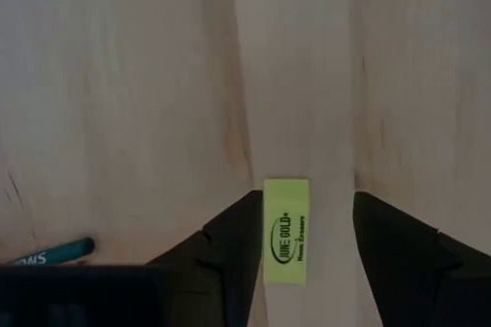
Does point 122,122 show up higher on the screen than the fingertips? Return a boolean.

True

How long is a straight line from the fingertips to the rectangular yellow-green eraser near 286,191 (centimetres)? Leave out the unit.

4

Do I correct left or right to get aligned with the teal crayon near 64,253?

left

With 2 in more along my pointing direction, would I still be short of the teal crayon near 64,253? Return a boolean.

False

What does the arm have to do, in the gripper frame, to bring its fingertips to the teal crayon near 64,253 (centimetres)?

11 left, 4 down, 2 forward

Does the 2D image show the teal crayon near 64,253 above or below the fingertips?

Below

